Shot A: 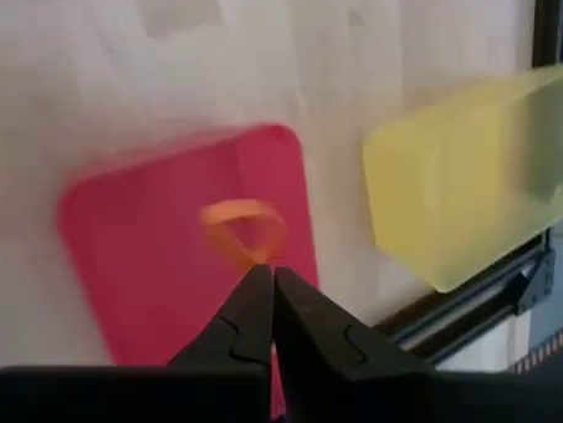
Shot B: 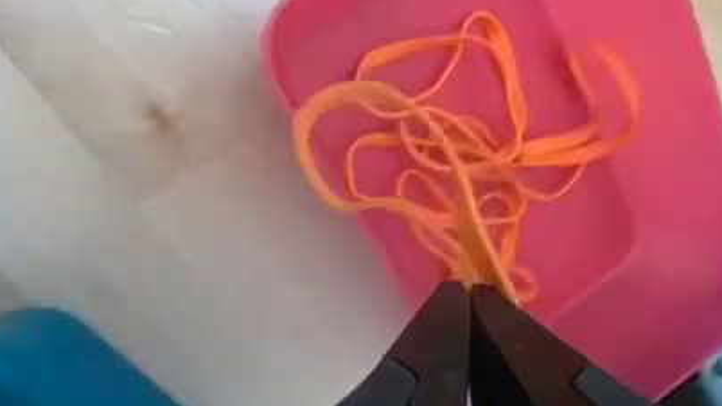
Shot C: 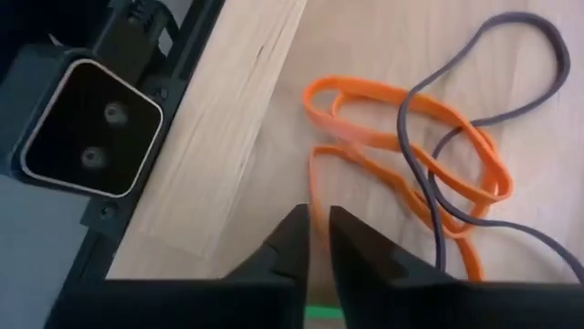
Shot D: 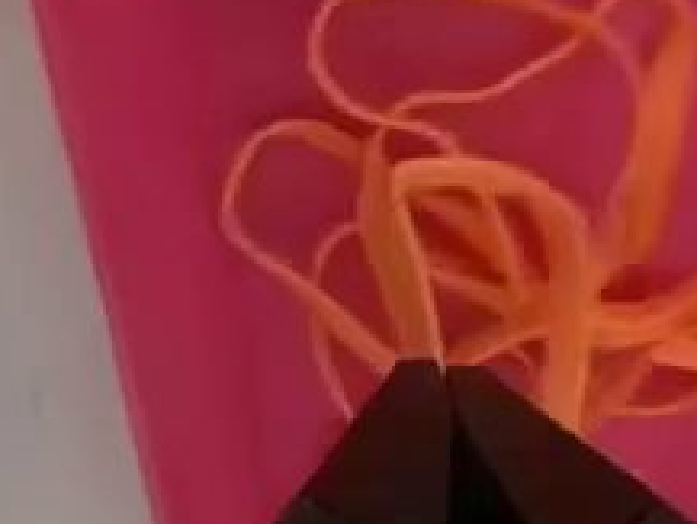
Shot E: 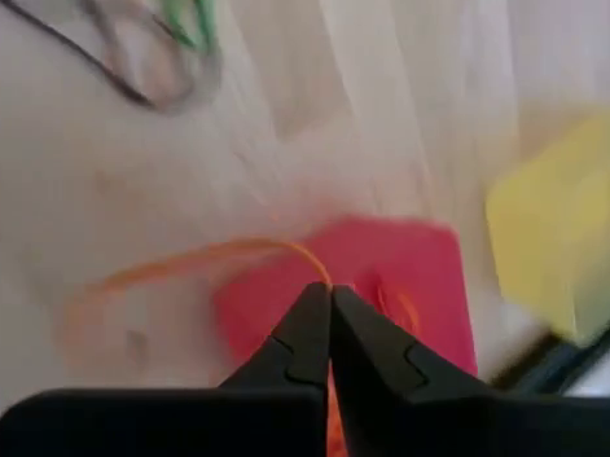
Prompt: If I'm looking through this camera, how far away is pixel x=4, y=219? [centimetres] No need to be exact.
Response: The camera sees pixel x=4, y=219 at a depth of 18 cm.

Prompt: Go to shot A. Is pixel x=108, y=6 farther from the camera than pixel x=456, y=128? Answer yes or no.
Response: No.

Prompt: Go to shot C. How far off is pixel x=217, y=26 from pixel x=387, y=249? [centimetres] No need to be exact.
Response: In the real scene, pixel x=387, y=249 and pixel x=217, y=26 are separated by 14 cm, point to point.

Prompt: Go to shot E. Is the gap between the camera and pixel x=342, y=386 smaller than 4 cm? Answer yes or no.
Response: No.

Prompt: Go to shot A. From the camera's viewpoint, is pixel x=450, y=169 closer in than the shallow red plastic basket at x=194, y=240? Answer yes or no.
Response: No.

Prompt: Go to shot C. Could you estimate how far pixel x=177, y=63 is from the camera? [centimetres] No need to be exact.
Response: Pixel x=177, y=63 sits 15 cm from the camera.

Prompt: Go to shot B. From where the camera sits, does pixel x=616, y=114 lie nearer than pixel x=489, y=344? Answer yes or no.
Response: No.

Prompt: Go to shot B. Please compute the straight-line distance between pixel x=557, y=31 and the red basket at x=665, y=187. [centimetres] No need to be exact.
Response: The straight-line distance between pixel x=557, y=31 and the red basket at x=665, y=187 is 8 cm.

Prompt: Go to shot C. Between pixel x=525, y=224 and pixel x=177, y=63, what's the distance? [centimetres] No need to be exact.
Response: The distance separating pixel x=525, y=224 and pixel x=177, y=63 is roughly 16 cm.

